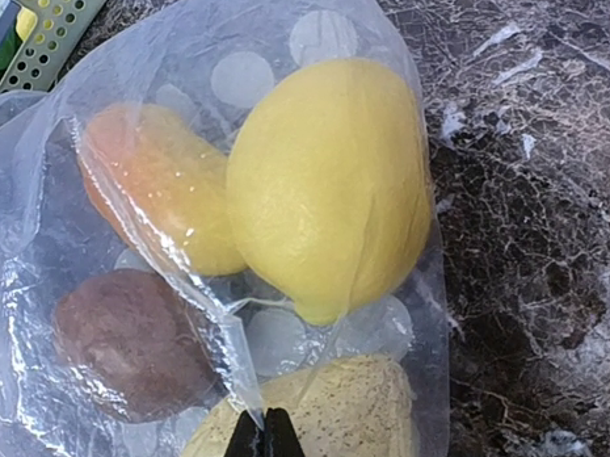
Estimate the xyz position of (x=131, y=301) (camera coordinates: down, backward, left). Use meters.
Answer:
(0.028, -0.157, 0.064)

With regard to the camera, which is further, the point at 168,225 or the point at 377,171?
the point at 168,225

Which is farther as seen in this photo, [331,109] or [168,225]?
[168,225]

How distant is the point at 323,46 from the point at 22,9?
0.933 ft

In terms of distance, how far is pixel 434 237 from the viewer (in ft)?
0.514

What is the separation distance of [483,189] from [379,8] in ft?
0.329

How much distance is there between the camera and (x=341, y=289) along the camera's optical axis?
12.3 cm

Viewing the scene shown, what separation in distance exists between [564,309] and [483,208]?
1.78 inches

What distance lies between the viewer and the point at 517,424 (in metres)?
0.127

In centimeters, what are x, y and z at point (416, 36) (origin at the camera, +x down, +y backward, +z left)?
(-8.2, -17.8, -4.9)

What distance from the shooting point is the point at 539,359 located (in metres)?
0.128

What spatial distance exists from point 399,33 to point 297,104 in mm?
86

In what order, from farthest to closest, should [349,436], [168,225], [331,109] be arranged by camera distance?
[168,225] → [331,109] → [349,436]

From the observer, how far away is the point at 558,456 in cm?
11.7

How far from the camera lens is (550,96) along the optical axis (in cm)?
14.4

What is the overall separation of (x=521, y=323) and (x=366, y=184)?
72 millimetres

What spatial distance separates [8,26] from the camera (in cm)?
28.1

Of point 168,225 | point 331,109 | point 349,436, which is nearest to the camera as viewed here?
point 349,436

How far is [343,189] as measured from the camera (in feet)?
0.385

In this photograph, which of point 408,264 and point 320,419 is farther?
point 408,264

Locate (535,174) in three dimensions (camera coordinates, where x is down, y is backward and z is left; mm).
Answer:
(-18, -142, -81)

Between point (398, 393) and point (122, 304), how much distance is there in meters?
0.103

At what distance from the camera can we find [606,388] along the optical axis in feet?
0.377
